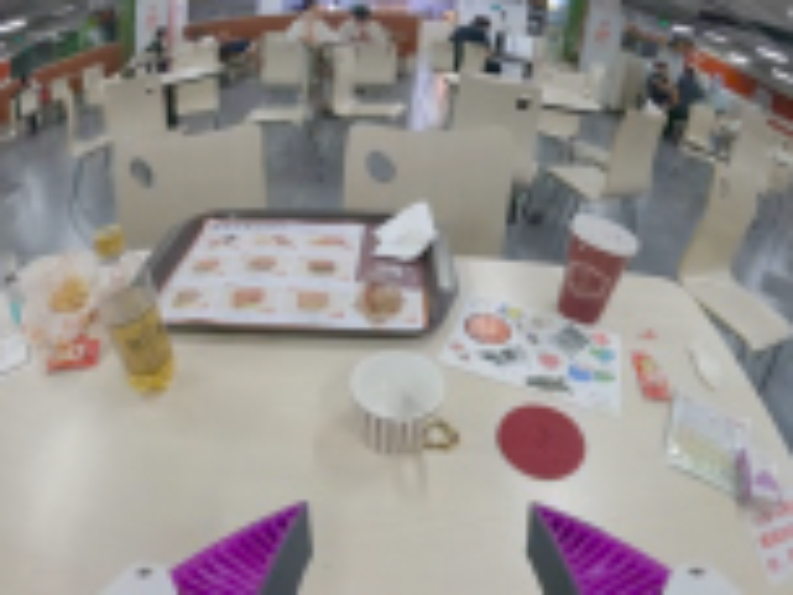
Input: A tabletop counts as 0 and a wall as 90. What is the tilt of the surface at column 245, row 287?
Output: about 1°
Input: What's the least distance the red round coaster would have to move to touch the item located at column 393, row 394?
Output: about 4 cm
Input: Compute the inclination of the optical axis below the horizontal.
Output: about 35°
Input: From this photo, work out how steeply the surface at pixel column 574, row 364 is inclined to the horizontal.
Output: about 2°
